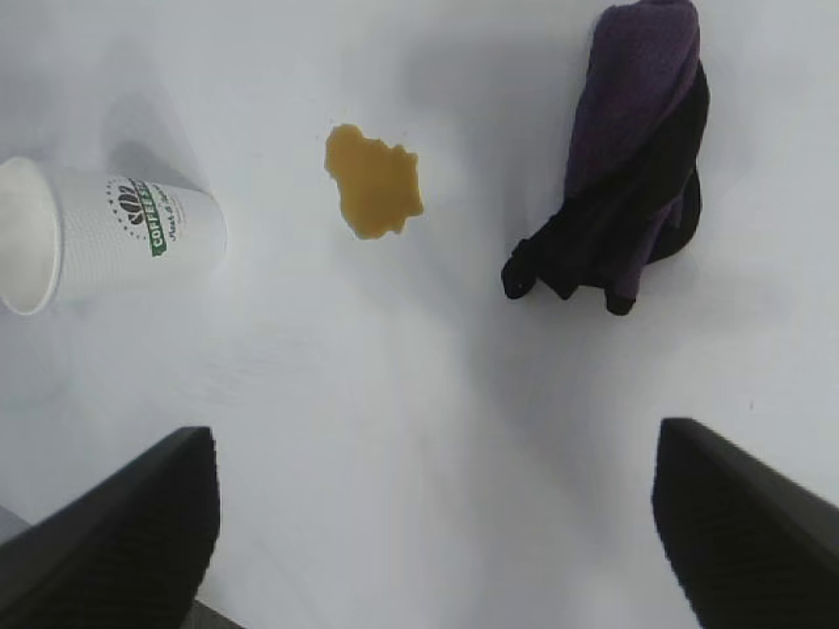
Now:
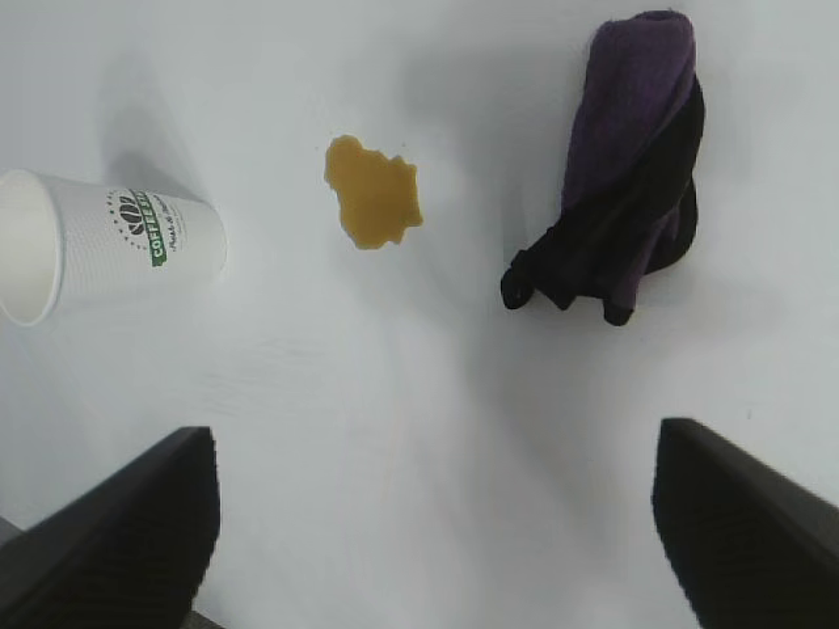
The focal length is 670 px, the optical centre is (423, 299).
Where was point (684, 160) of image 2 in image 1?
[688, 148]
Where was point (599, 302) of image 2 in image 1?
[601, 291]
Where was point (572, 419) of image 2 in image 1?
[573, 410]
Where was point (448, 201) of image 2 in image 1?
[450, 190]
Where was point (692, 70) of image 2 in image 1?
[696, 57]
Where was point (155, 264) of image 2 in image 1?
[154, 253]
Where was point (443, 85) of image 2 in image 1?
[444, 73]
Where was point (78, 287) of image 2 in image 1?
[76, 277]
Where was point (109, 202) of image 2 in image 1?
[108, 191]
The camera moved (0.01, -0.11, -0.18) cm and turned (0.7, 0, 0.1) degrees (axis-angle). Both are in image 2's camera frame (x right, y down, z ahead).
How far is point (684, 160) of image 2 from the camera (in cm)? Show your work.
Match in image 1: (688, 148)
Lens distortion: small
With the camera's turn undone = (688, 148) rotated by (-0.7, 0, -0.1) degrees = (687, 156)
Shift in y = 156 - 160 = -4 px, too small to triangulate
Depth ~ 25.2 cm
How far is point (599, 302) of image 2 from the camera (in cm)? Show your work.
Match in image 1: (601, 291)
Lens distortion: small
With the camera's turn undone = (601, 291) rotated by (-0.7, 0, -0.1) degrees = (601, 299)
Shift in y = 299 - 302 = -3 px, too small to triangulate
Depth ~ 29.6 cm
